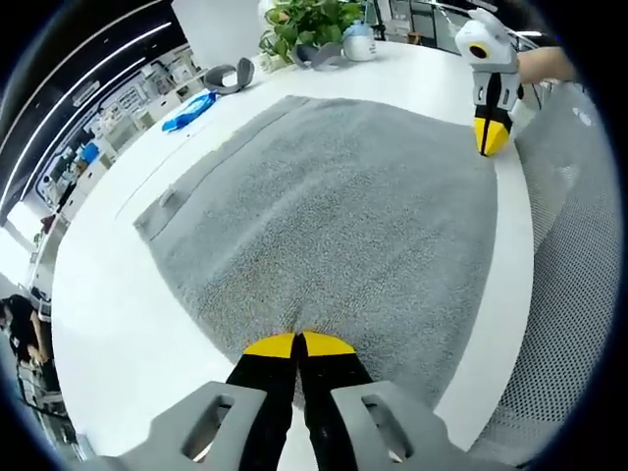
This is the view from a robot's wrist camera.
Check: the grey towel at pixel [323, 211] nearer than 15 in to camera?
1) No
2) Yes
2
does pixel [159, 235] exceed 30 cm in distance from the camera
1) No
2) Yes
1
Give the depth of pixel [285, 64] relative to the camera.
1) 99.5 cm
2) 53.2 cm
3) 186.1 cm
2
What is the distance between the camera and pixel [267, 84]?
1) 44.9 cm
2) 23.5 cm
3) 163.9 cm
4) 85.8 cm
1
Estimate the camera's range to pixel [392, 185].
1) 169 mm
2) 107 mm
1
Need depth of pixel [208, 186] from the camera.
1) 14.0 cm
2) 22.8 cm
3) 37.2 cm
2
